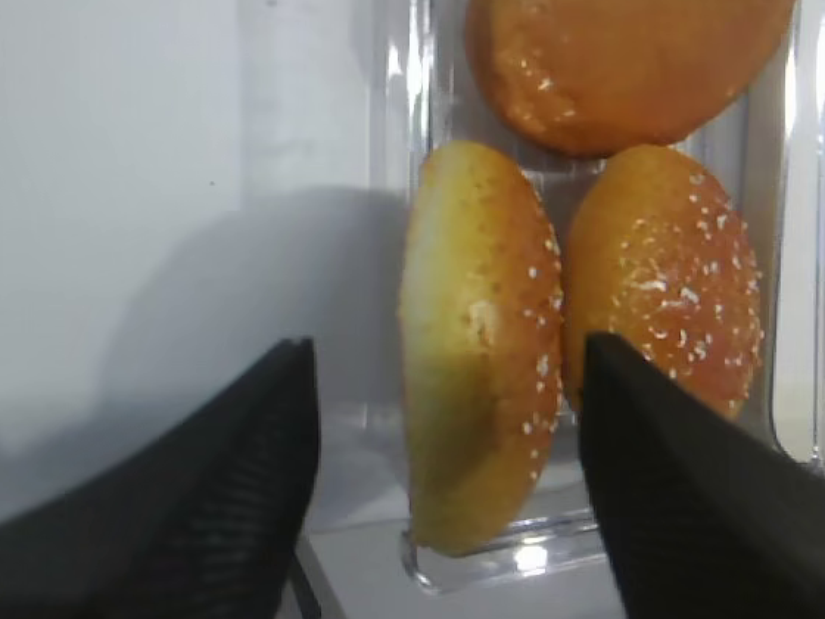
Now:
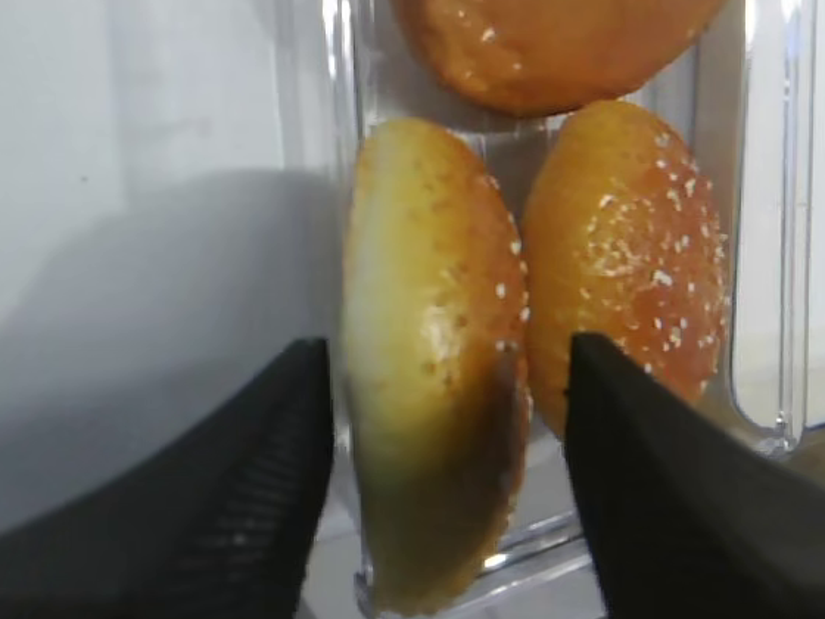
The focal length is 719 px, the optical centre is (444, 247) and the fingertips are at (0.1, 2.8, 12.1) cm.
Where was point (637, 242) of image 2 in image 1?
[666, 261]
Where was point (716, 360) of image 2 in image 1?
[749, 386]
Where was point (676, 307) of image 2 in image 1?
[702, 323]
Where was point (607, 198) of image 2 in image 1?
[640, 221]
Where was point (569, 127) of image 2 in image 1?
[612, 162]
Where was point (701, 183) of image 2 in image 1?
[736, 222]
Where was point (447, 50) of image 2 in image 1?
[509, 94]
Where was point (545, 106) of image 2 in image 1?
[596, 149]
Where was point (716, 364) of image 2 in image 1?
[748, 390]
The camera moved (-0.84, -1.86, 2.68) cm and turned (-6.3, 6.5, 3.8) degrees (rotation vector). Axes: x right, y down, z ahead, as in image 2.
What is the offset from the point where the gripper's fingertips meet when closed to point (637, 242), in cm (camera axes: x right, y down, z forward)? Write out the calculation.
Same point in image 1: (666, 261)
Lens distortion: small
With the camera's turn undone = (666, 261) rotated by (6.3, -6.5, -3.8) degrees = (578, 171)
Shift in y = 171 - 242 = -71 px
Pixels from centre = 171 - 247 = -76 px
Depth = (focal length * move down - pixels from centre * move ahead) / shift = (719 * (-1.86) - (-76) * 2.68) / (-71) = (-1337.34 - (-203.68)) / (-71) = -1133.66 / (-71) = 16.0 cm
Right of the camera = (x - centre x) * depth / focal length = (637 - 444) * 16.0 / 719 = 4.3 cm
Down from the camera = (y - centre y) * depth / focal length = (242 - 247) * 16.0 / 719 = -0.1 cm
From the fingertips = (right, down, depth) - fingertips = (4.3, -0.1, 16.0) - (0.1, 2.8, 12.1) = (4.2, -2.9, 3.9) cm
Is that point where the fingertips would close? no
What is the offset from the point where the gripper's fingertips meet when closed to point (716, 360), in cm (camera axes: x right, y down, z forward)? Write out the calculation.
Same point in image 1: (749, 386)
Lens distortion: small
With the camera's turn undone = (749, 386) rotated by (6.3, -6.5, -3.8) degrees = (659, 285)
Shift in y = 285 - 360 = -75 px
Pixels from centre = 285 - 247 = 38 px
Depth = (focal length * move down - pixels from centre * move ahead) / shift = (719 * (-1.86) - 38 * 2.68) / (-75) = (-1337.34 - 101.84) / (-75) = -1439.18 / (-75) = 19.2 cm
Right of the camera = (x - centre x) * depth / focal length = (716 - 444) * 19.2 / 719 = 7.3 cm
Down from the camera = (y - centre y) * depth / focal length = (360 - 247) * 19.2 / 719 = 3.0 cm
From the fingertips = (right, down, depth) - fingertips = (7.3, 3.0, 19.2) - (0.1, 2.8, 12.1) = (7.2, 0.2, 7.1) cm
Is that point where the fingertips would close? no
